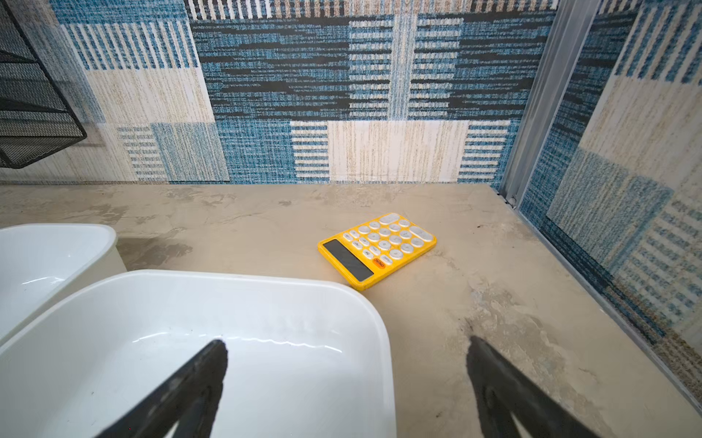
The way the yellow calculator must go, vertically in the frame, to land at the white container at pixel (308,379) is down.
To avoid the yellow calculator, the gripper should sidestep left.
On the horizontal axis of the image, the gripper is positioned relative to the white container at pixel (308,379) on the right.
Pushing the white container at pixel (308,379) to the yellow calculator moves it, in depth from the camera, farther
